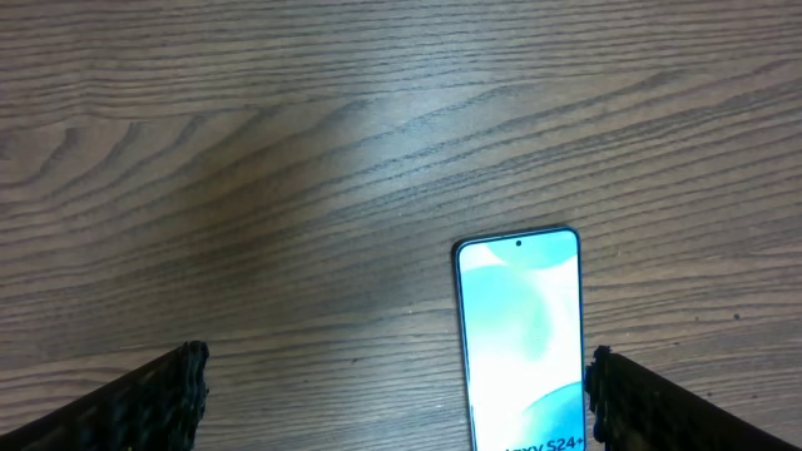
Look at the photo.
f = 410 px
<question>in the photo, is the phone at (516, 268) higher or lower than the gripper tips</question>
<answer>higher</answer>
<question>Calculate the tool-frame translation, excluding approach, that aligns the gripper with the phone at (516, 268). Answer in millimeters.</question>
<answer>right: 68mm; down: 54mm</answer>
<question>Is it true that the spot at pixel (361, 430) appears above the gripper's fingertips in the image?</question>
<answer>no</answer>
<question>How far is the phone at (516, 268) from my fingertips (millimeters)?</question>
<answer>around 158mm</answer>
